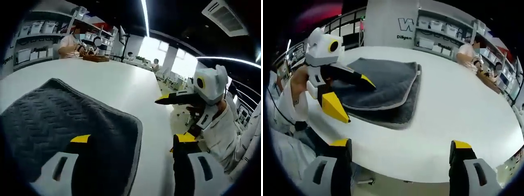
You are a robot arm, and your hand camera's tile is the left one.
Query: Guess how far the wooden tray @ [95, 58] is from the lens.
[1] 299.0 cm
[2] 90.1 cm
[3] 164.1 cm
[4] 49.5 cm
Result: 2
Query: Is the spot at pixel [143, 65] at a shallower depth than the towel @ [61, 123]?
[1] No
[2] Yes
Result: 1
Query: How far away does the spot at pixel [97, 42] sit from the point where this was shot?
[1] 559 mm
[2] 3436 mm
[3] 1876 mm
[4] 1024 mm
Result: 3
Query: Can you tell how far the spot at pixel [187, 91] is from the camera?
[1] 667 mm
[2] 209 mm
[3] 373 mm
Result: 2
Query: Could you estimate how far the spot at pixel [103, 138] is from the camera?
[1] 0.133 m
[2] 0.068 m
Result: 1
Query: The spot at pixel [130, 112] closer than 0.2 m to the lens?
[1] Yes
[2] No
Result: 2
